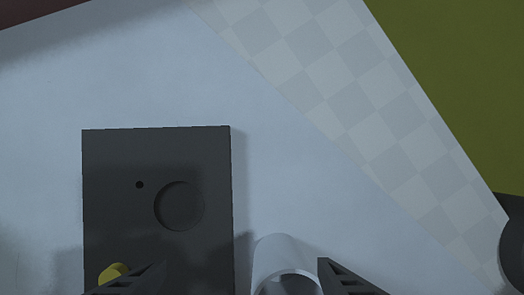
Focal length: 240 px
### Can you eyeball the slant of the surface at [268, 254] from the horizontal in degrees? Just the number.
88

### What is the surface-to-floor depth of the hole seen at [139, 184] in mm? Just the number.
5

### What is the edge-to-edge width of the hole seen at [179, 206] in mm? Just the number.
41

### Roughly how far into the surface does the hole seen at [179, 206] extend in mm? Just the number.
3

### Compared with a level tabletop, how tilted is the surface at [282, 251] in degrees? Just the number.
88

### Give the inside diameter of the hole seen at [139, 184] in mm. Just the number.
6

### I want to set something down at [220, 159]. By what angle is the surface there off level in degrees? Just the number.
0

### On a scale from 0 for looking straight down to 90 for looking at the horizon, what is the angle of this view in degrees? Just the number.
3

